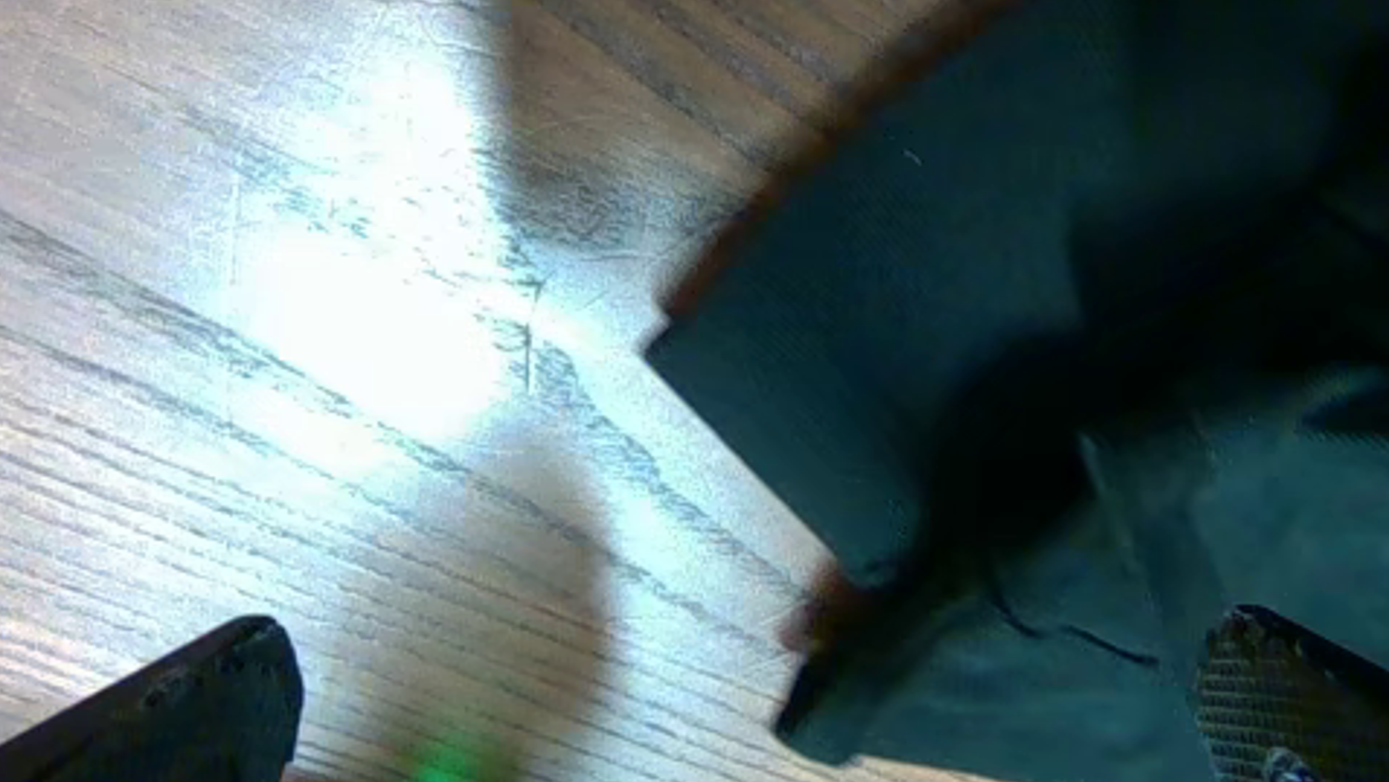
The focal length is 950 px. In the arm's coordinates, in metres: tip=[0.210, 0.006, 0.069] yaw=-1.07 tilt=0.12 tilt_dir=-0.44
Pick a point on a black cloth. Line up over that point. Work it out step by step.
Black cloth: at (1187, 329)
Going straight down, the gripper lands at: (699, 339)
Error right in the image ≈ 0.093 m
Error up in the image ≈ 0.001 m
Image right, in the arm's axes = (cos(yaw), sin(yaw)) = (cos(-1.07), sin(-1.07)) = (0.480, -0.877)
Image up, in the arm's axes = (-sin(yaw), cos(yaw)) = (0.877, 0.480)
Move = error right × image right + error up × image up = 0.093 × (0.480, -0.877) + 0.001 × (0.877, 0.480) = (0.046, -0.081) m
Target = tip + move = (0.210, 0.006) + (0.046, -0.081) = (0.256, -0.075) m
Length of the move = √(0.046² + (-0.081)²) = 0.093 m
Lined up before the move (within 0.02 m)? 0.093 ≥ 0.02, so no
